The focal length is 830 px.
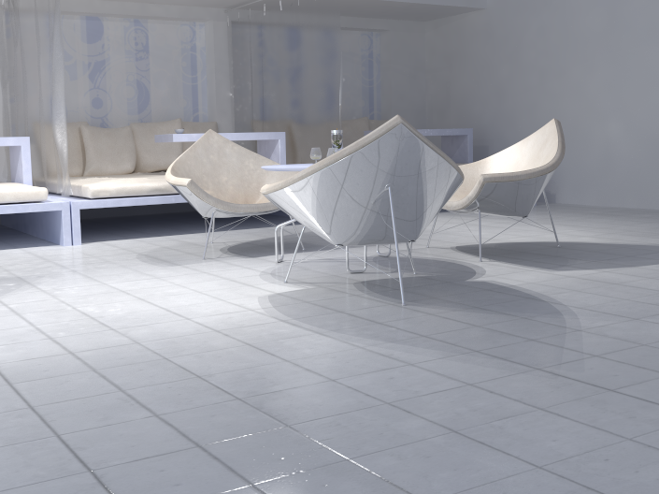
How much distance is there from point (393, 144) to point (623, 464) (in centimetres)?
184

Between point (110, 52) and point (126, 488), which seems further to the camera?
point (110, 52)

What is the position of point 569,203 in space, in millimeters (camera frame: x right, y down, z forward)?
(2303, -420, 8065)

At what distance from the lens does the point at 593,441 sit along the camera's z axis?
1.84 meters

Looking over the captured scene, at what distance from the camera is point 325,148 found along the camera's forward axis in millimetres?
6885

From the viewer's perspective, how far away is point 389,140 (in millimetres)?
3291

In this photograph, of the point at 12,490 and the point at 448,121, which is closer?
the point at 12,490

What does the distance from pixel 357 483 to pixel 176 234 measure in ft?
15.3

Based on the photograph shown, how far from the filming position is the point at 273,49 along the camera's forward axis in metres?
7.44

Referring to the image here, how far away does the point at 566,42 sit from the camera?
25.9 ft

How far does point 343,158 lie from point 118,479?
75.4 inches

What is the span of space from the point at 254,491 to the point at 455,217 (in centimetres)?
554

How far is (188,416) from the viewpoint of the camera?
2029 mm

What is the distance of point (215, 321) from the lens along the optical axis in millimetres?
3104

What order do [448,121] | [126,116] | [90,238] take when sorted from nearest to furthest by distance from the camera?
[90,238] < [126,116] < [448,121]

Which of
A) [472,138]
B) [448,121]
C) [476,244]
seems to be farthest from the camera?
[448,121]

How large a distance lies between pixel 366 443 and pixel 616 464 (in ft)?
1.68

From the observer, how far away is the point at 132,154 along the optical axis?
7.54 meters

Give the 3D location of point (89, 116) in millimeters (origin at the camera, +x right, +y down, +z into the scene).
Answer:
(-2273, -1234, 7719)

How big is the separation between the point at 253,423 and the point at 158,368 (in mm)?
597

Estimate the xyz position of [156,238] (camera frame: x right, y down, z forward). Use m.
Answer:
(-1.24, -0.06, 5.89)

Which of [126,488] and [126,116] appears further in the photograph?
[126,116]

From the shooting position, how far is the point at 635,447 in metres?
1.80
